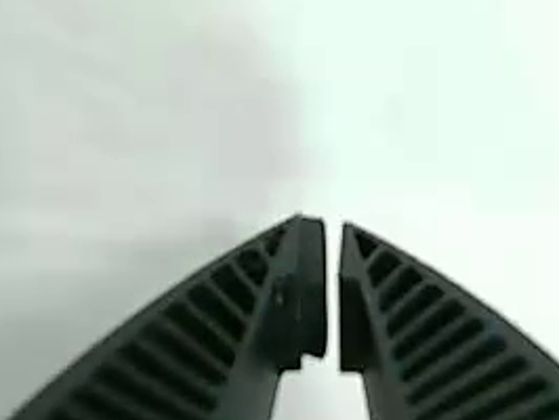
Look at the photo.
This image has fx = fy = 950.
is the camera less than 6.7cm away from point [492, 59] No
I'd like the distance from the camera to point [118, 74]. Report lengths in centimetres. The camera is 14.6cm from point [118, 74].
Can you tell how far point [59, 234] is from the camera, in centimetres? Looks like 15.8cm.
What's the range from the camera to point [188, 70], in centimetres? It's about 14.3cm away.
